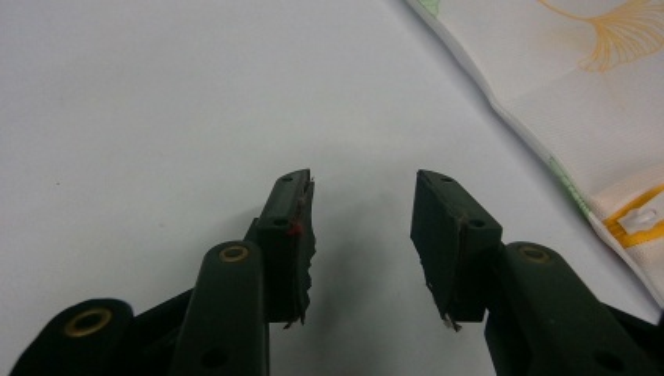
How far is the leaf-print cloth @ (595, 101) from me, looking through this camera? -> about 16 cm
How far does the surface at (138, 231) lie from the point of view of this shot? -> about 13 cm
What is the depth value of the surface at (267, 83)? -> about 16 cm
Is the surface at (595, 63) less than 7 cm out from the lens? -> no
